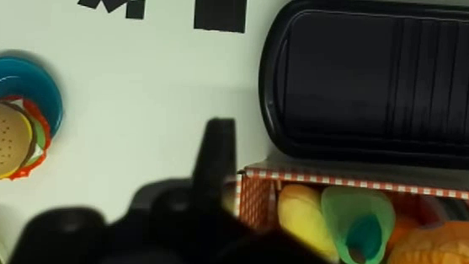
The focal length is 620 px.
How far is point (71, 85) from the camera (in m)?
0.622
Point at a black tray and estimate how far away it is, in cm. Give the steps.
Location: (398, 82)
Opposite edges: (393, 163), (403, 4)
Span in the image = sqrt((403 - 393)^2 + (163 - 4)^2) = 159 px
True span ≈ 15.6 cm
Depth = focal length * true span / span in the image = 620 * 15.6 / 159 = 60.8 cm
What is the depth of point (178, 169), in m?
0.630
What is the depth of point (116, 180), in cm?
63.4
